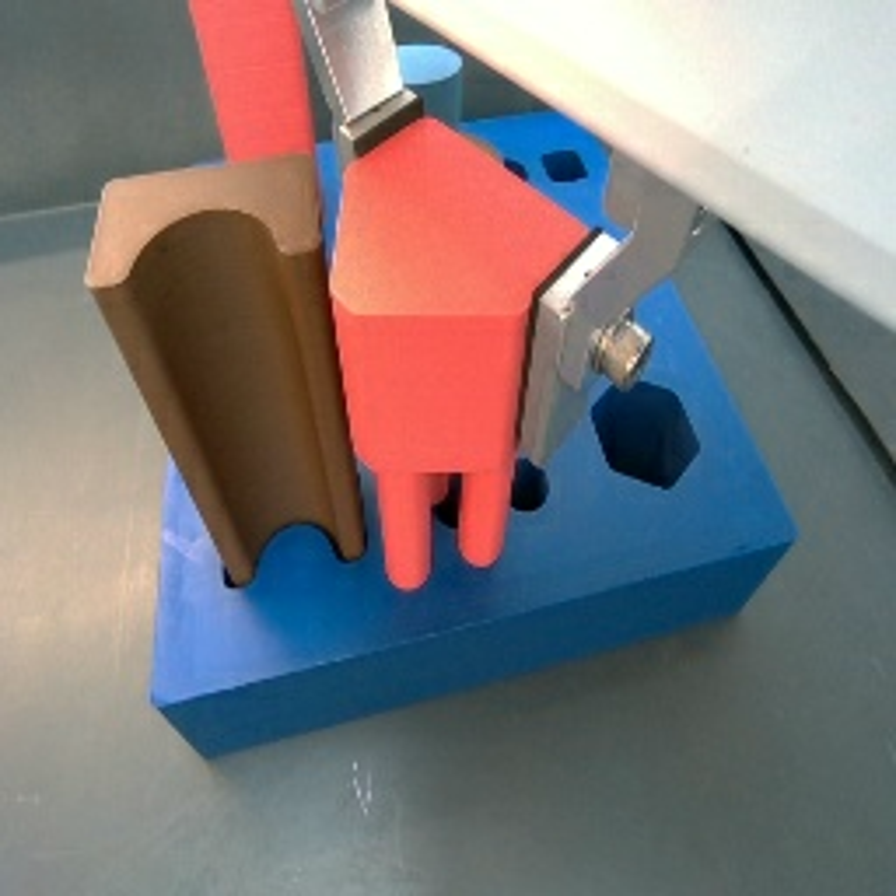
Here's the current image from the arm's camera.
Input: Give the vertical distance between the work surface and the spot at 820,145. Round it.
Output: 8 inches
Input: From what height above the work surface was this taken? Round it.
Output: 9 inches
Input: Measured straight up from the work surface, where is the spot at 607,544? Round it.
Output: 2 inches
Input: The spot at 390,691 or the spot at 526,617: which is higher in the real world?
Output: the spot at 526,617
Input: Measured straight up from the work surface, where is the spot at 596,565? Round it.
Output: 2 inches
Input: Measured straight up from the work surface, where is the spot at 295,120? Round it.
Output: 4 inches
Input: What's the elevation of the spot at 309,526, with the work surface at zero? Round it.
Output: 2 inches
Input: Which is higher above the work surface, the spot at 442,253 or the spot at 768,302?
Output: the spot at 442,253
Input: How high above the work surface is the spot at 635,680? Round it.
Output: 0 inches
